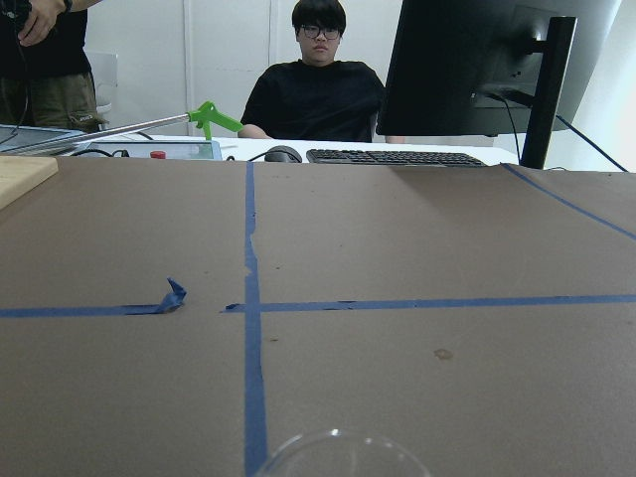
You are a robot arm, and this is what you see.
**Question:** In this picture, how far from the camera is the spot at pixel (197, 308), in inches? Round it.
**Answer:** 12 in.

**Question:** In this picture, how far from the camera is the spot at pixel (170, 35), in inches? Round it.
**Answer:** 91 in.

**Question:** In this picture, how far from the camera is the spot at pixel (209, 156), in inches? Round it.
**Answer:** 39 in.

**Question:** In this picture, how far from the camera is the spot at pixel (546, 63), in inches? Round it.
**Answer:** 30 in.

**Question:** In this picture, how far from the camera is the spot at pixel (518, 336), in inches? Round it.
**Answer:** 12 in.

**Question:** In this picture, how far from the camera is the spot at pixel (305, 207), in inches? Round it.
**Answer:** 20 in.

